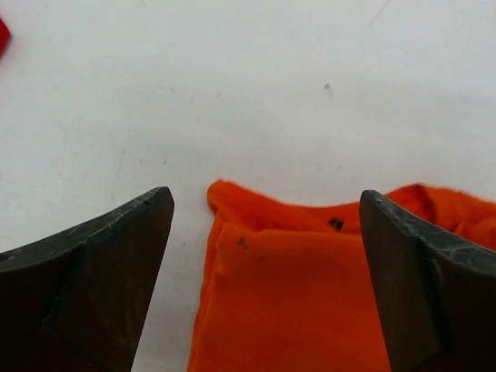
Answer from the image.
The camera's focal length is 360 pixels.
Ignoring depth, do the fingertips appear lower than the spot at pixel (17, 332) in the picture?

no

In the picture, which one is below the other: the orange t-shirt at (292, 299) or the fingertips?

the orange t-shirt at (292, 299)

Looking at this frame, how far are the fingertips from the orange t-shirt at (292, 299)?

9.8 centimetres

